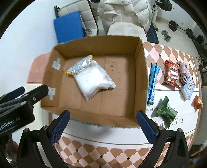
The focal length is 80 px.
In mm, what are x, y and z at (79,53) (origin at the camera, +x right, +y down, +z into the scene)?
(-99, -148, 306)

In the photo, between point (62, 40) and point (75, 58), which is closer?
point (75, 58)

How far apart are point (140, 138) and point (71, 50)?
452 mm

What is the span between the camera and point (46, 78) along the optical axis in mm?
250

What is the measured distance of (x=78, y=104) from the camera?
0.993 feet

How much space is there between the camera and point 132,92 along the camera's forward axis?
0.269 meters

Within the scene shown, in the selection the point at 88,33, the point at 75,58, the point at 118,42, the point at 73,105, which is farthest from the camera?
the point at 88,33

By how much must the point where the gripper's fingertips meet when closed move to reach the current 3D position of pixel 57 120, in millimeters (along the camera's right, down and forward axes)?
(-56, 3, -50)

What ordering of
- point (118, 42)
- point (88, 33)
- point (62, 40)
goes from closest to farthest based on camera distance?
point (118, 42), point (62, 40), point (88, 33)

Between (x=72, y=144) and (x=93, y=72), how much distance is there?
0.335 meters

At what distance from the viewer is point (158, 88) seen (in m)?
0.259

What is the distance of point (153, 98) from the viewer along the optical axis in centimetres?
23.7

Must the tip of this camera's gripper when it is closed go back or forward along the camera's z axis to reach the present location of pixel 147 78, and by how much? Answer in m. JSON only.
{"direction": "forward", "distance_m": 0.038}

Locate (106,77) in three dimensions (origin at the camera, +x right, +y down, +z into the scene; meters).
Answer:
(0.010, -0.033, 0.258)

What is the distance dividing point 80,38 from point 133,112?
0.311m

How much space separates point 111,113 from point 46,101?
25.6cm

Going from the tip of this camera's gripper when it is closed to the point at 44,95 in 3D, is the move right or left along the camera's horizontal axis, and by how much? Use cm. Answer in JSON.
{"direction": "left", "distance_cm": 8.8}

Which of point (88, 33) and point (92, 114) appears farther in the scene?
point (88, 33)

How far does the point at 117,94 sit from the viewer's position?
27.9 cm

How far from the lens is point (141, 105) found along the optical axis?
7.34 inches

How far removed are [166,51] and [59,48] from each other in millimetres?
497

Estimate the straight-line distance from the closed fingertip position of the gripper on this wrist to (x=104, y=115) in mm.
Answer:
150

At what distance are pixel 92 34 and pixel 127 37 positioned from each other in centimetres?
71.8

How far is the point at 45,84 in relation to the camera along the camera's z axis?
251mm

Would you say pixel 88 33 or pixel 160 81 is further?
pixel 88 33

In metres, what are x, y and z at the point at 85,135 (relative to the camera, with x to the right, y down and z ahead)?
(-0.071, 0.198, 0.282)

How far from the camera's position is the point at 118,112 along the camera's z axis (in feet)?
0.879
